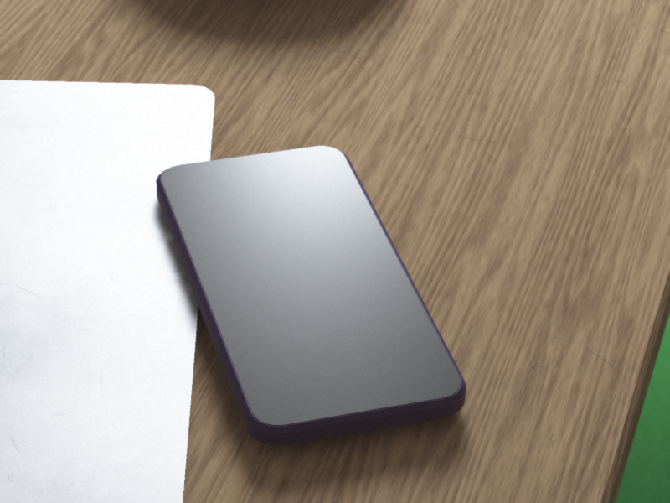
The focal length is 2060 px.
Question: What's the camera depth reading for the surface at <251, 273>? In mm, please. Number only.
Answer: 703

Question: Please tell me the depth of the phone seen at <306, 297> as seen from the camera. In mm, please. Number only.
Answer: 693

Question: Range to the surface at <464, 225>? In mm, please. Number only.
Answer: 748

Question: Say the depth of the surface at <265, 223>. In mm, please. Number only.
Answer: 726

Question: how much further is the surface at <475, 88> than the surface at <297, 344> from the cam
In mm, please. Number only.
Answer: 150

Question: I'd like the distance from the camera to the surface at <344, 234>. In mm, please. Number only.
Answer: 723

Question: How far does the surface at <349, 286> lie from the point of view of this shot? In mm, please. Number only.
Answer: 699

